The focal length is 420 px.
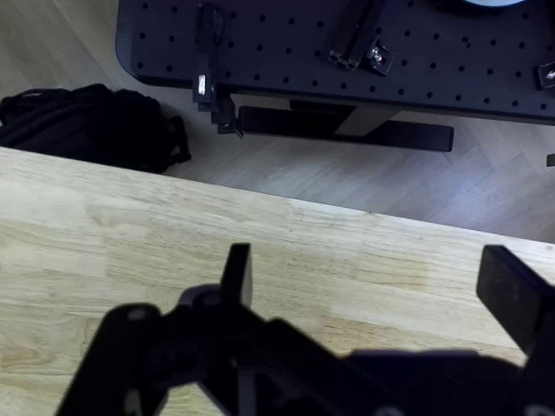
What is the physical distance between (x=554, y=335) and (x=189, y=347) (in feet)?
0.287

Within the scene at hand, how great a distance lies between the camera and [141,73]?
0.515m

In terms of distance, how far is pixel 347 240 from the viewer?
52.8cm

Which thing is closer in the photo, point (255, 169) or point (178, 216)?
point (178, 216)

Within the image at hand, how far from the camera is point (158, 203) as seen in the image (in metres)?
0.530

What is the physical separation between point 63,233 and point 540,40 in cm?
62.7

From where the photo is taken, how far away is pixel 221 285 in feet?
0.418

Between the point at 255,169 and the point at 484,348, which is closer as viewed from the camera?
the point at 484,348

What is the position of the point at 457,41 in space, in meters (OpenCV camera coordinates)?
(0.216, -0.200, 0.506)

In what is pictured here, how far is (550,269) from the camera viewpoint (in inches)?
20.56

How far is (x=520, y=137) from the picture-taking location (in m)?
1.279

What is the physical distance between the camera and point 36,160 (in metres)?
0.531

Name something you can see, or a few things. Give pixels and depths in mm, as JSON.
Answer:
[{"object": "black bag", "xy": [96, 130], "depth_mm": 852}]

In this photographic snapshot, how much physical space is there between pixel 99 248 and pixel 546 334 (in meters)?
0.522

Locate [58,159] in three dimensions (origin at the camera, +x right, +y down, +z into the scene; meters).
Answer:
(-0.270, -0.060, 0.531)

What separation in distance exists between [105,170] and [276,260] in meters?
0.238

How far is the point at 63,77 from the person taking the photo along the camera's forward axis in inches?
51.47
